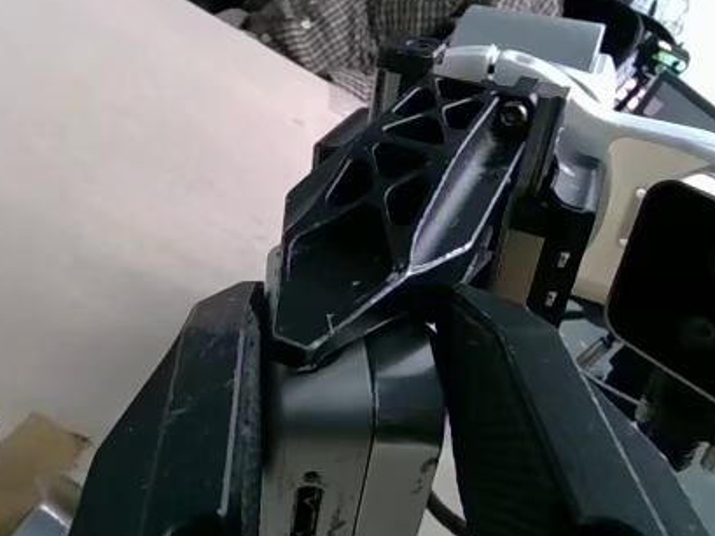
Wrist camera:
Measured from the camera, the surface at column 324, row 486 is 8.5 centimeters away.
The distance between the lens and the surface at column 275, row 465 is 8.3 centimeters.
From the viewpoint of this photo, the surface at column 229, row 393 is 6.6 centimeters away.
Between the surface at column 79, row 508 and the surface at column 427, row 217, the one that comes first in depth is the surface at column 79, row 508.
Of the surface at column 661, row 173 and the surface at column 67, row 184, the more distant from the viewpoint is the surface at column 67, row 184.
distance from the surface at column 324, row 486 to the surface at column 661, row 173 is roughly 10.6 centimeters
